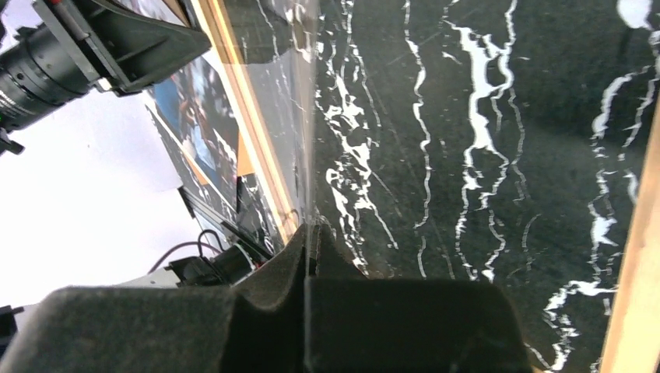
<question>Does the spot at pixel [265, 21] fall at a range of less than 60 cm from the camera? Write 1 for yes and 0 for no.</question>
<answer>1</answer>
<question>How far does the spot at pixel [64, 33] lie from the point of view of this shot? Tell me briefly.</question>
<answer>26.7 cm or so.</answer>
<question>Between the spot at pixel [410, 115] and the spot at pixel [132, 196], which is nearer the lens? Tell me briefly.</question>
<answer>The spot at pixel [410, 115] is the nearer one.</answer>
